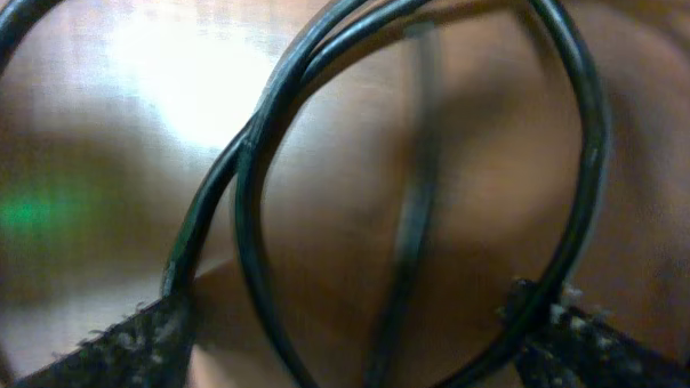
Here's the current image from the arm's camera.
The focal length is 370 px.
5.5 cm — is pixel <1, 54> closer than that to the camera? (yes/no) no
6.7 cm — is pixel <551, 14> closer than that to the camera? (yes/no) no
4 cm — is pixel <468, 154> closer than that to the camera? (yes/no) no
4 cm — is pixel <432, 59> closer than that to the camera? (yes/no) no
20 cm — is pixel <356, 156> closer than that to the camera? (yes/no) yes
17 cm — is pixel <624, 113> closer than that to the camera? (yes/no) yes
